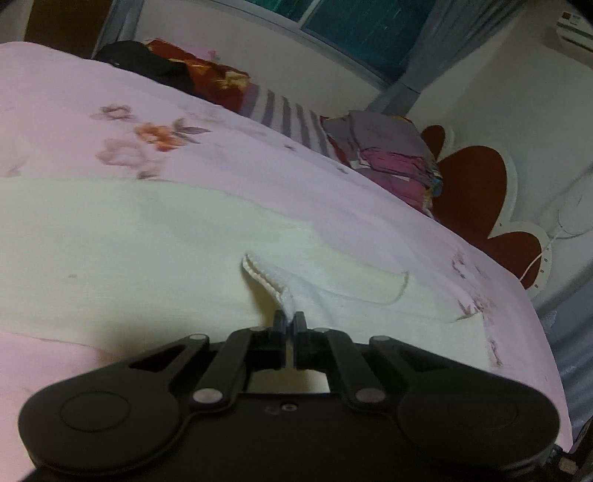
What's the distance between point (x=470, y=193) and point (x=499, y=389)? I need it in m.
The real-world distance between point (x=470, y=193) and point (x=499, y=389) is approximately 1.550 meters.
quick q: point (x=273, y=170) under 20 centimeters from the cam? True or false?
False.
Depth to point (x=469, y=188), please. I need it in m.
The camera sees point (x=469, y=188) at a depth of 1.264 meters.
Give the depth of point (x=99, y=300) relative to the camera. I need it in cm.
From where the picture was taken, point (x=99, y=300) is about 13.2 centimeters away.
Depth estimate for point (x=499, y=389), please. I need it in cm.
The distance between the lens and point (x=499, y=389) is 5.0 centimeters.
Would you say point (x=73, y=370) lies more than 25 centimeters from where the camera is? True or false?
False.
